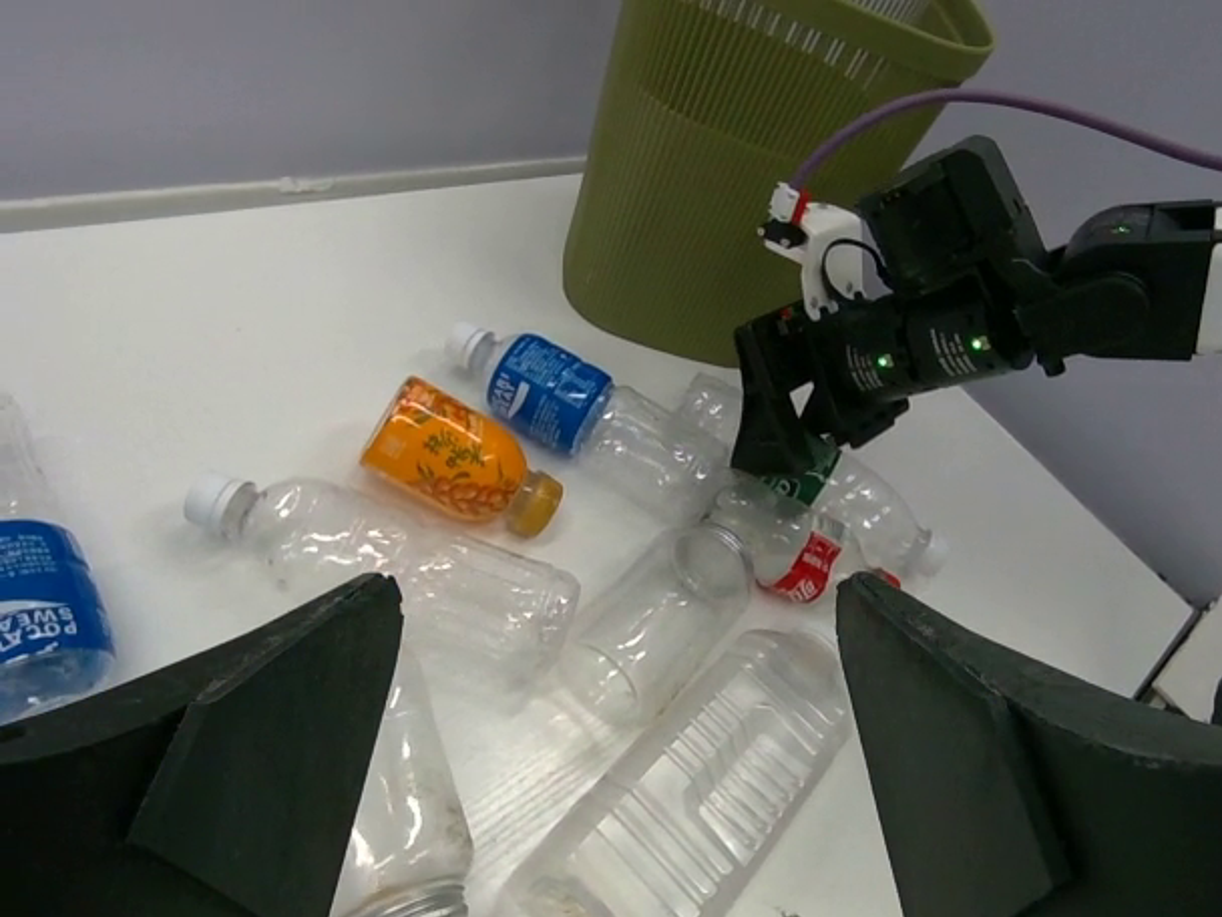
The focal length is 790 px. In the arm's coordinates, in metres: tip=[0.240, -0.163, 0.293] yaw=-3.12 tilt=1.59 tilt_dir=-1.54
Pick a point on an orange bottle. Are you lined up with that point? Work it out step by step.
Orange bottle: at (435, 447)
Going straight down, the gripper lands at: (434, 903)
Offset right in the image ~ -0.044 m
Offset up in the image ~ 0.228 m
Image right, in the arm's axes = (cos(yaw), sin(yaw)) = (cos(-3.12), sin(-3.12)) = (-1.000, -0.022)
Image up, in the arm's axes = (-sin(yaw), cos(yaw)) = (0.022, -1.000)
Move = offset right * image right + offset up * image up = -0.044 * (-1.000, -0.022) + 0.228 * (0.022, -1.000) = (0.049, -0.227) m
Goal = tip + move = (0.240, -0.163) + (0.049, -0.227) = (0.289, -0.390) m
Distance to move = sqrt(0.049**2 + (-0.227)**2) = 0.232 m
Lined up (within 0.02 m)? 0.232 >= 0.02, so no
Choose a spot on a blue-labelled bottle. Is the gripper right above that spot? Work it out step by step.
Blue-labelled bottle: at (559, 401)
Going straight down, the gripper lands at: (434, 903)
Offset right in the image ~ 0.026 m
Offset up in the image ~ 0.299 m
Image right, in the arm's axes = (cos(yaw), sin(yaw)) = (cos(-3.12), sin(-3.12)) = (-1.000, -0.022)
Image up, in the arm's axes = (-sin(yaw), cos(yaw)) = (0.022, -1.000)
Move = offset right * image right + offset up * image up = 0.026 * (-1.000, -0.022) + 0.299 * (0.022, -1.000) = (-0.019, -0.300) m
Goal = tip + move = (0.240, -0.163) + (-0.019, -0.300) = (0.221, -0.463) m
Distance to move = sqrt((-0.019)**2 + (-0.300)**2) = 0.301 m
Lined up (within 0.02 m)? 0.301 >= 0.02, so no
